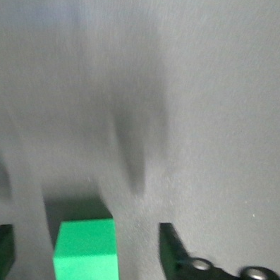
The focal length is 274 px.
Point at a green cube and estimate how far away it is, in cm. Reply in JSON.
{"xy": [85, 261], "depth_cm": 14.4}
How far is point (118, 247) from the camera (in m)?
0.19
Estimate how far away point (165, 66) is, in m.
0.16
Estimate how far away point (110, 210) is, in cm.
18.2
